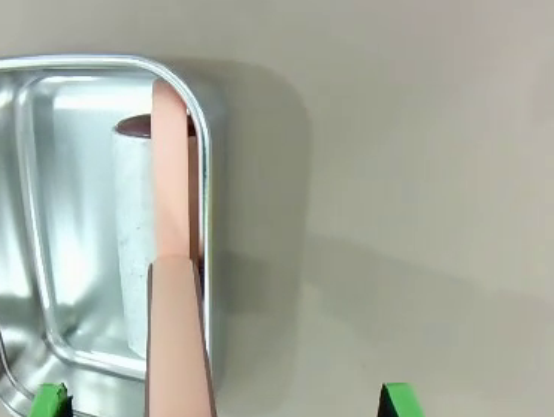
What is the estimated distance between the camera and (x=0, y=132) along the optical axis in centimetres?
24.0

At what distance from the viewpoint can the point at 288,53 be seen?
0.220 metres

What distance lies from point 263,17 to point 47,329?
0.207 metres

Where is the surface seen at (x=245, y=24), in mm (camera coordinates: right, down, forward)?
(-12, -77, 220)

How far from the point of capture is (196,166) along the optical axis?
0.191m

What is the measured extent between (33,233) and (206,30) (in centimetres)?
14.1

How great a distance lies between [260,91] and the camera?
22.7 cm

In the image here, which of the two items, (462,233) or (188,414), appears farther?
(462,233)

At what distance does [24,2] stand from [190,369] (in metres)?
0.203

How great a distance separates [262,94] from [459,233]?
0.104 metres

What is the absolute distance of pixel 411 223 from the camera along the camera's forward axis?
9.15 inches

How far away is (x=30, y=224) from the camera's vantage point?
265 millimetres

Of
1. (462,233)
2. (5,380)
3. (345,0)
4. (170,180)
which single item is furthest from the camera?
(5,380)

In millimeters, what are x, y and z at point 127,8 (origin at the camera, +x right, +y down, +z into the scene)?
(-65, -91, 226)

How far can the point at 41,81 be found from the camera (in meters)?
0.238

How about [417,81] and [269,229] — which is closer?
[417,81]

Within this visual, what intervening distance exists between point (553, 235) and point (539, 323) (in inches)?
1.75

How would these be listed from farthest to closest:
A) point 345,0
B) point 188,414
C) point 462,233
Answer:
1. point 462,233
2. point 345,0
3. point 188,414

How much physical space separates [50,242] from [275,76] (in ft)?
0.493

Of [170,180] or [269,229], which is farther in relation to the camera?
[269,229]

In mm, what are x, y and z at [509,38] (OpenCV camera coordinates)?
(94, -70, 199)

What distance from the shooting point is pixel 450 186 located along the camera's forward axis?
223 millimetres

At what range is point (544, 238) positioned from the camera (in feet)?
0.726
